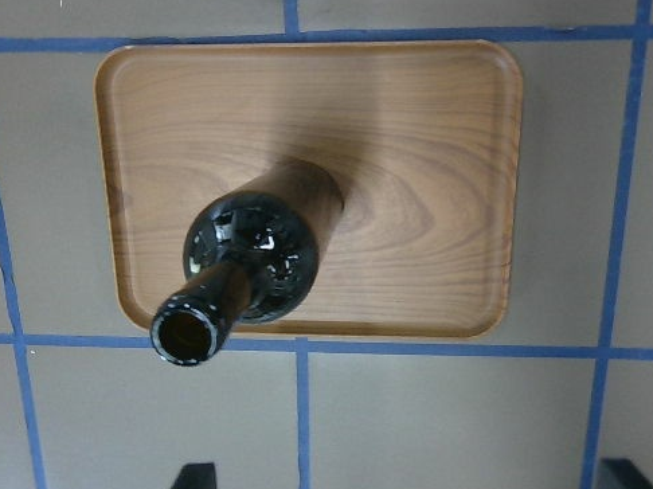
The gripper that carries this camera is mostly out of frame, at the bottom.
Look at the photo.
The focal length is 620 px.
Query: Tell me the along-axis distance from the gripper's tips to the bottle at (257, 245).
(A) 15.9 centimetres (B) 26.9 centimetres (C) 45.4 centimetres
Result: A
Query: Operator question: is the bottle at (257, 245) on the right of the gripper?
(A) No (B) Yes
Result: A
